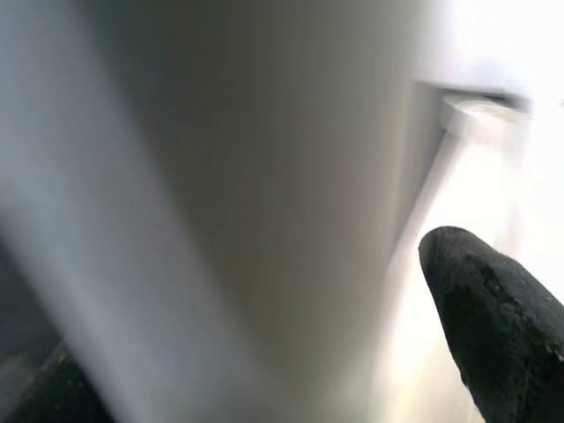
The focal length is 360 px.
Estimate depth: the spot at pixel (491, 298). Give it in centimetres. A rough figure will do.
7 centimetres
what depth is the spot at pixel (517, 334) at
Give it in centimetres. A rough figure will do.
6 centimetres
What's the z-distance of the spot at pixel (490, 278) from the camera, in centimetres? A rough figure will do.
7 centimetres
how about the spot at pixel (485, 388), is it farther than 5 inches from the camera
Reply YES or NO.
NO
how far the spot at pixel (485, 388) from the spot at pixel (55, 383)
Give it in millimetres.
81 millimetres
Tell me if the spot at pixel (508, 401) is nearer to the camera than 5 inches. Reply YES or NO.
YES
